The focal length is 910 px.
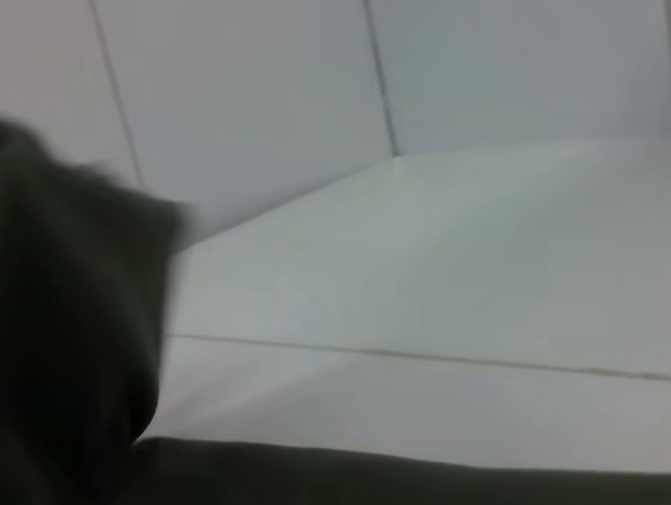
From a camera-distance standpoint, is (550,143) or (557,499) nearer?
(557,499)

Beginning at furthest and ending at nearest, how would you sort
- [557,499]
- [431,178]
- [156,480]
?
[431,178]
[156,480]
[557,499]

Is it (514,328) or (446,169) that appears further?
(446,169)

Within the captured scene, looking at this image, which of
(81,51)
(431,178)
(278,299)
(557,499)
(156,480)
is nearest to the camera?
(557,499)

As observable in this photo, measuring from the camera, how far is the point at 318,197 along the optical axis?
115.4cm

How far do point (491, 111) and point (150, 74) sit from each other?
441 millimetres

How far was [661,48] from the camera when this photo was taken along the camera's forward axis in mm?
1000

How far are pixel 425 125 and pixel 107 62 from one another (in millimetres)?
465

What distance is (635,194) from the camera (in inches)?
32.41

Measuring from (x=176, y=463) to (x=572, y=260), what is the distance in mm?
346

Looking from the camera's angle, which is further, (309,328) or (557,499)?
(309,328)

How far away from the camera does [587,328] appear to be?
540 mm

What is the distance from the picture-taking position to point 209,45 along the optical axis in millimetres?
1054

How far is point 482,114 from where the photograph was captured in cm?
118.3

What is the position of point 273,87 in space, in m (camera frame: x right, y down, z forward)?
(-0.077, -0.205, 1.128)

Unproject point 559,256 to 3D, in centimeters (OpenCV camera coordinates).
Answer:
(17.1, 0.3, 69.1)

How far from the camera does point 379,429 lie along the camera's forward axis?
18.54 inches

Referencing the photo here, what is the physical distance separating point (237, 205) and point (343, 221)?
168mm

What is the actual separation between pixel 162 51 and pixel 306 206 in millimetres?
253

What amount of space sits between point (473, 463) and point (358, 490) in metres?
0.054

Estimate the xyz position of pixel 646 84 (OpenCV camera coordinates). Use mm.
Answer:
(355, -191, 1026)

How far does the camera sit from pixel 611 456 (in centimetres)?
39.4

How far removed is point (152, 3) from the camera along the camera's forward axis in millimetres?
995
